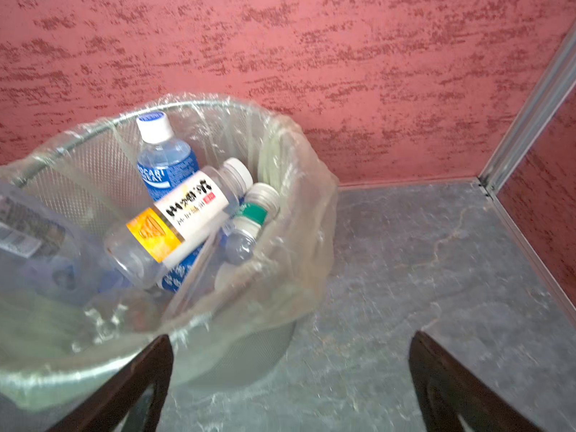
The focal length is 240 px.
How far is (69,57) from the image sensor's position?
14.77 inches

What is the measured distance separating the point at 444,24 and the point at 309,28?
0.20 metres

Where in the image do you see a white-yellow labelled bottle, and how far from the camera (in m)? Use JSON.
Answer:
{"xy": [178, 217], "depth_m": 0.229}

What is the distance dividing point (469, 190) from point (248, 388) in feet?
1.78

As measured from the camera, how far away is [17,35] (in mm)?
354

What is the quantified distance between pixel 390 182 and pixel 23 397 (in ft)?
1.92

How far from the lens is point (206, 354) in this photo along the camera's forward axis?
0.14m

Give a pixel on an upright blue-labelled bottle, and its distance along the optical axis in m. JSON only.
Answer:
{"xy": [166, 164], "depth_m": 0.245}

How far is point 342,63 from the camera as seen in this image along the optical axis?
1.251 feet

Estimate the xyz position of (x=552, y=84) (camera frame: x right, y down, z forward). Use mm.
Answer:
(433, -202, 392)

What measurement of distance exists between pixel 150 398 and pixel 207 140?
269 mm

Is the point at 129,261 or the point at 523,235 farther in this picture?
the point at 523,235

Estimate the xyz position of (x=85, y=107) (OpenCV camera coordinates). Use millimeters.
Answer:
(-369, -186, 436)

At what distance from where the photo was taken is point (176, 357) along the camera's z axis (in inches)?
5.00

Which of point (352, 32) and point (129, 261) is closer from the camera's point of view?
point (129, 261)

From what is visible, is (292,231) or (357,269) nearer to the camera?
(292,231)

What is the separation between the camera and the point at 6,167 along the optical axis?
0.22 m

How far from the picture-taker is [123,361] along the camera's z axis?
0.388 feet

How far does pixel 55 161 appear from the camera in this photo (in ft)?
0.78
